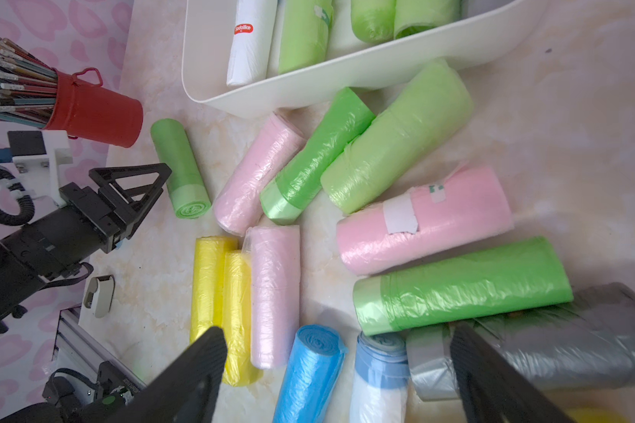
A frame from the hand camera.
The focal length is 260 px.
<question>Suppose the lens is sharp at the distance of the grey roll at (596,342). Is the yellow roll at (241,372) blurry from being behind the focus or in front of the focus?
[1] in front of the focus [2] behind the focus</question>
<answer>[2]</answer>
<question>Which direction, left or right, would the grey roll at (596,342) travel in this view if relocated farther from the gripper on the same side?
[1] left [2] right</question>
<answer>[2]</answer>
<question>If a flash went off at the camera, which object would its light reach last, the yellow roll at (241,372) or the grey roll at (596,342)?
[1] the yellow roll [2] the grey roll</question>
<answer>[1]</answer>
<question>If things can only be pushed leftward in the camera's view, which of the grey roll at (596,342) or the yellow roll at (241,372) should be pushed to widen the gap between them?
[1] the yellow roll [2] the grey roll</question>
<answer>[1]</answer>
